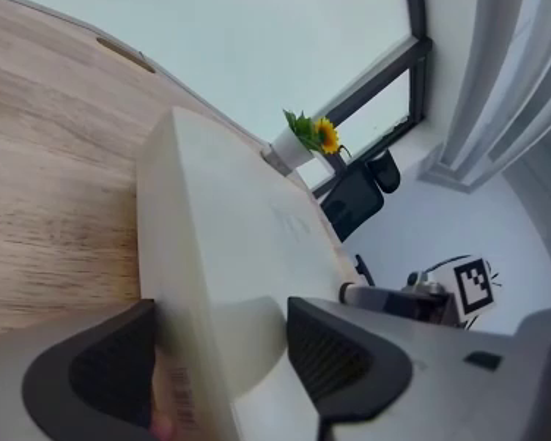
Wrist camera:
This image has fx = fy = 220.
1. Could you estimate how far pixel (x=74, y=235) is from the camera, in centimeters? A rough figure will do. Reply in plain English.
Depth: 10cm.
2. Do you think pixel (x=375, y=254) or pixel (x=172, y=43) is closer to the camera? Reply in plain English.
That's pixel (x=172, y=43).
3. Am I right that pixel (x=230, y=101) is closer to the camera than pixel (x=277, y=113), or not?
Yes
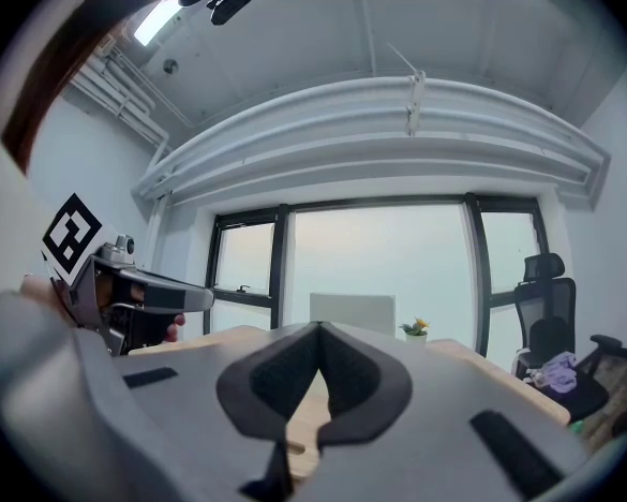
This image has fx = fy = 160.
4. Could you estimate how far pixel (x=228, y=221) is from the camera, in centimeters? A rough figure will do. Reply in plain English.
Depth: 175cm.
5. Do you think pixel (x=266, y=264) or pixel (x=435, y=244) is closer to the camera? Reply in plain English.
That's pixel (x=435, y=244).
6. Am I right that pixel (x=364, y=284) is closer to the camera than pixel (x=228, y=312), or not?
Yes
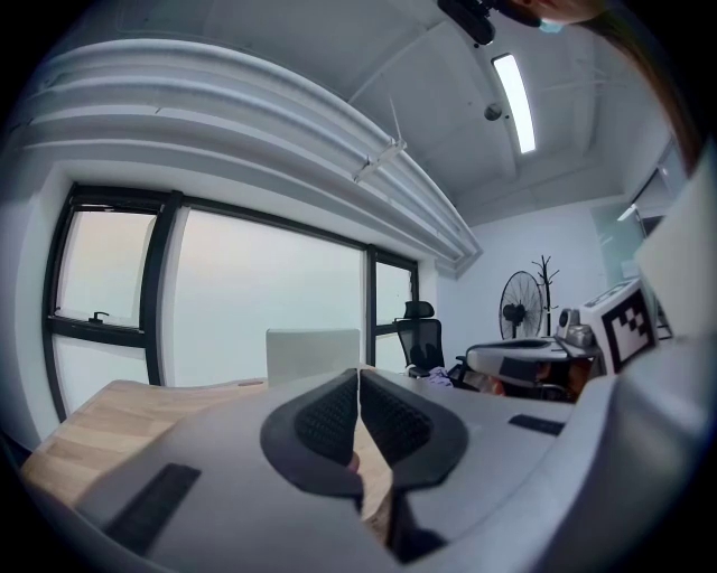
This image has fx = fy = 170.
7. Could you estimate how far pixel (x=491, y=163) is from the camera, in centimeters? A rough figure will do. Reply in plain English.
Depth: 202cm.
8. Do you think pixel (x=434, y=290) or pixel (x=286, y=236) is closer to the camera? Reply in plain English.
That's pixel (x=286, y=236).
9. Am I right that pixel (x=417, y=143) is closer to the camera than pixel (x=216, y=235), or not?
No
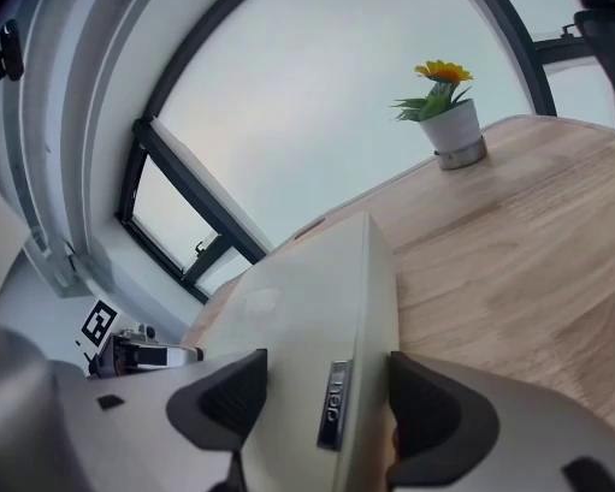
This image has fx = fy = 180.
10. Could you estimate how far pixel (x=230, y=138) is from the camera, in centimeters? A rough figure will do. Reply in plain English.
Depth: 83cm.
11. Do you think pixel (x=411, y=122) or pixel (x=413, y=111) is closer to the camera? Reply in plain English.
That's pixel (x=413, y=111).
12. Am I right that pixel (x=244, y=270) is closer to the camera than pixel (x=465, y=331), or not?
No
